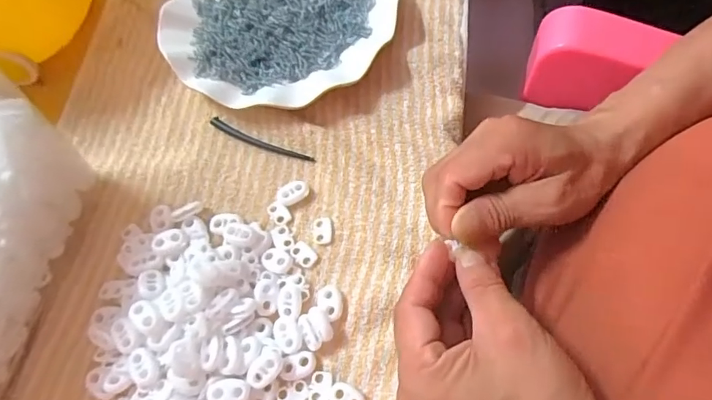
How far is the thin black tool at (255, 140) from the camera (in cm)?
35.8
